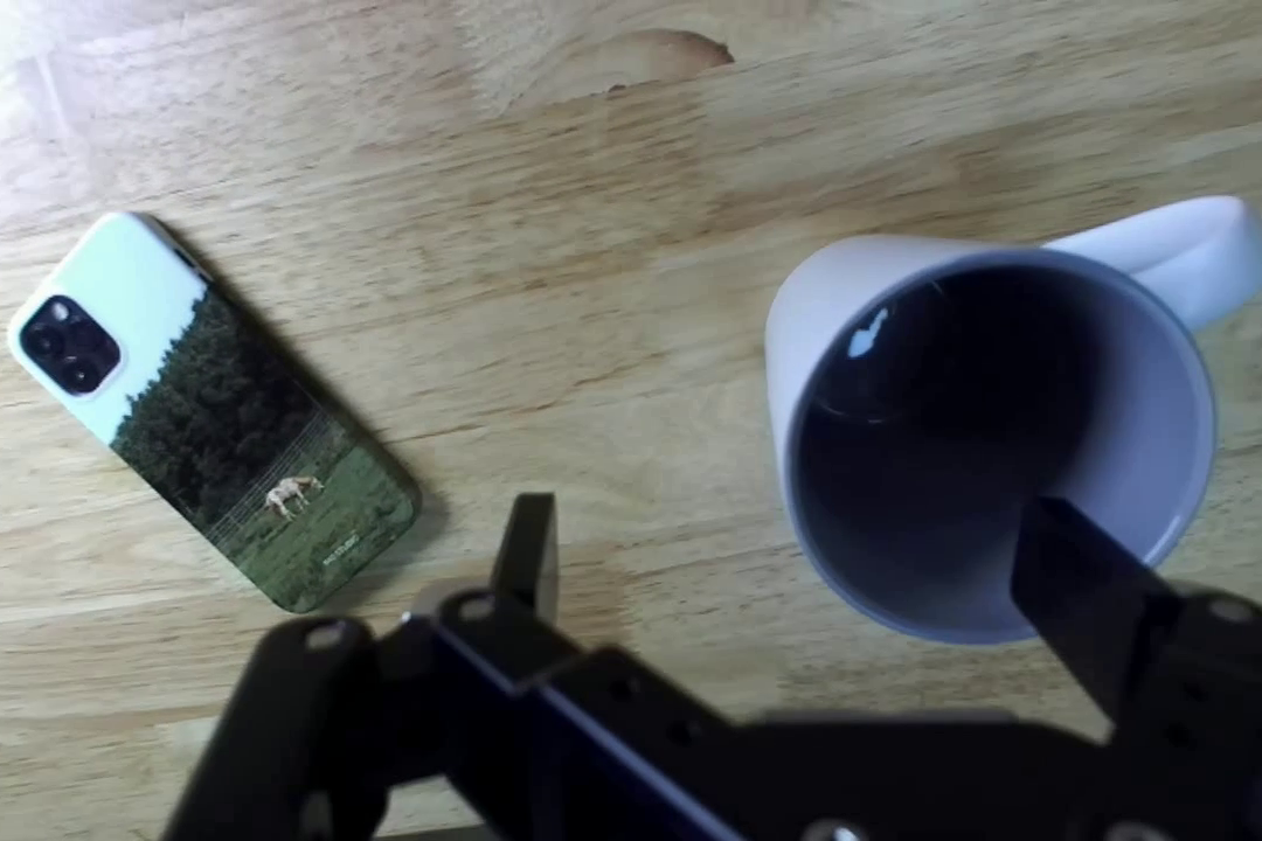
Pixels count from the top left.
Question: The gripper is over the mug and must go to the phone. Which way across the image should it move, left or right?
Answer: left

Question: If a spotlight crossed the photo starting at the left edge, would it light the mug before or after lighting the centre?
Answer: after

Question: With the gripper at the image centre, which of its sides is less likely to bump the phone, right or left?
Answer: right

